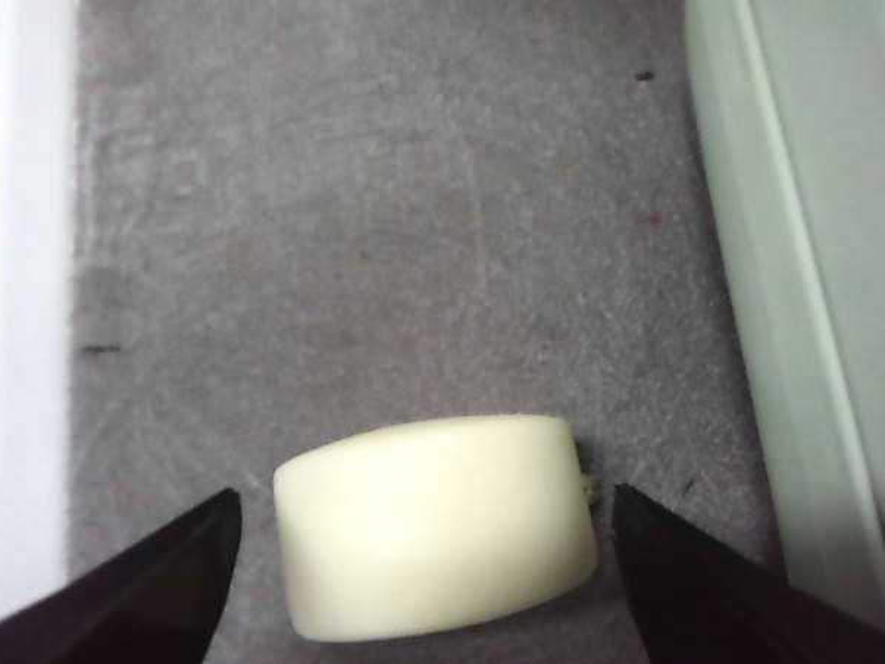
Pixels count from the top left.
I need to point straight at the plain smooth bun located at (x=437, y=542). How much left/right, how much up/down in centimeters? Count right and down as positive.
+0.1, +0.1

Checking: how far is the plain smooth bun located at (x=437, y=542) from my camera right now in centimeters?
11.5

